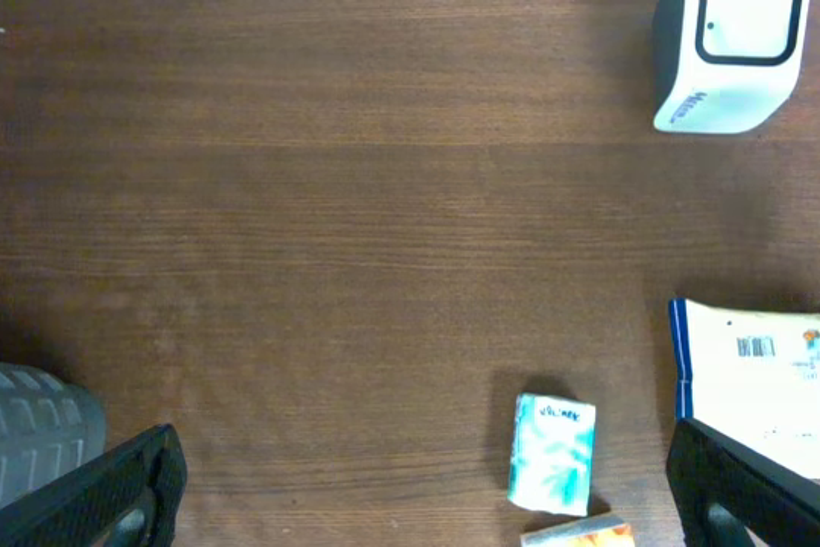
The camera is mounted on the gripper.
**Question:** how much to nudge the hand left or right for the green packet
A) 8.4 cm right
B) 8.4 cm left
**Answer:** A) 8.4 cm right

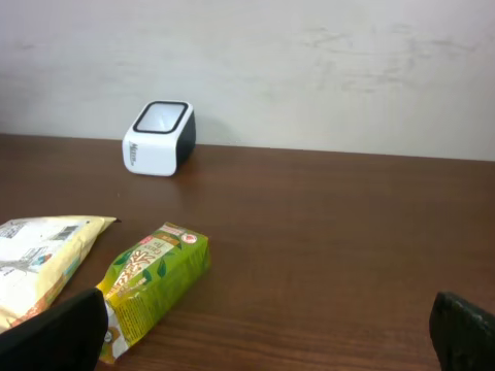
**Question:** how much to nudge the hand left or right for the packet seen at (157, 269)
A) 9.4 cm left
B) 9.4 cm right
**Answer:** A) 9.4 cm left

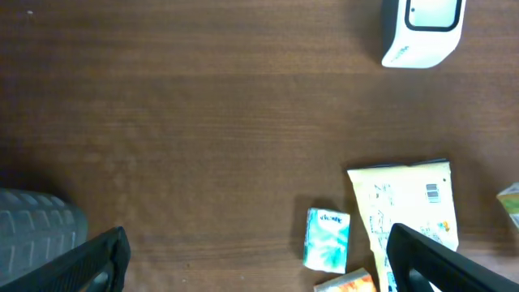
**Question:** how much to nudge the hand left or right for the green packet seen at (325, 255)
A) 8.4 cm left
B) 8.4 cm right
**Answer:** B) 8.4 cm right

